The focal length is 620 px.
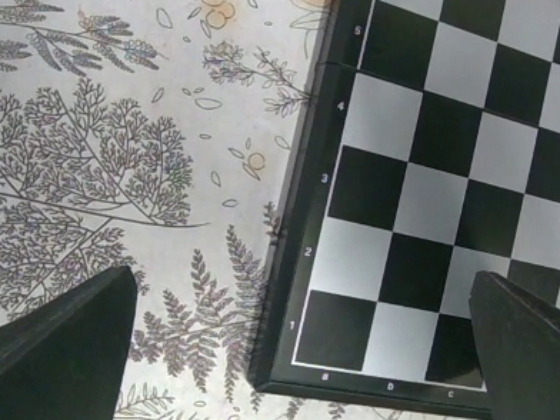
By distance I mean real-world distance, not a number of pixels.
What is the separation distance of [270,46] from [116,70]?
0.066 meters

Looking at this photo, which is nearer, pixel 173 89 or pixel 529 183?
pixel 173 89

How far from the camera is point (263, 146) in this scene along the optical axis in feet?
0.883

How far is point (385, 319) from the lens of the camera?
0.270m

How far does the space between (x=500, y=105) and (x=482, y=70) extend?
0.72 inches

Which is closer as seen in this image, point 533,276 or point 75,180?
point 75,180

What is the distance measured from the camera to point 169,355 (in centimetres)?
26.3

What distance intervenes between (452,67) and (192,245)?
0.458ft

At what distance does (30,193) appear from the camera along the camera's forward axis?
24.6 centimetres

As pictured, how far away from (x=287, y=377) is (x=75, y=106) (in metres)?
0.141

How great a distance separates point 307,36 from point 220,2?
0.040 metres

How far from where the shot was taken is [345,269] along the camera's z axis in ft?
0.867

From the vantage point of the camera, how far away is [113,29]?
0.251m

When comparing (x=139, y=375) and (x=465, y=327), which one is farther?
(x=465, y=327)

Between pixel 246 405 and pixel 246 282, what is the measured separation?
0.180ft

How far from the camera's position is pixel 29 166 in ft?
0.806

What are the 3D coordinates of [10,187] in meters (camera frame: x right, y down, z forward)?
(-0.104, -0.009, 0.244)

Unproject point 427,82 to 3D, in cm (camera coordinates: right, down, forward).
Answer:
(6.6, -5.7, 27.0)

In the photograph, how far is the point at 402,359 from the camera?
27.3 cm

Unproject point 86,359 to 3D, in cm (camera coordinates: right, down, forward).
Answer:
(-3.6, 2.8, 11.8)

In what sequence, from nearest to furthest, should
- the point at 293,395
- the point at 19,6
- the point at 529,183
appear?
the point at 19,6
the point at 293,395
the point at 529,183

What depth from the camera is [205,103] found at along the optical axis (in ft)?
0.859

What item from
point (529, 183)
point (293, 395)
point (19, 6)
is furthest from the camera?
point (529, 183)
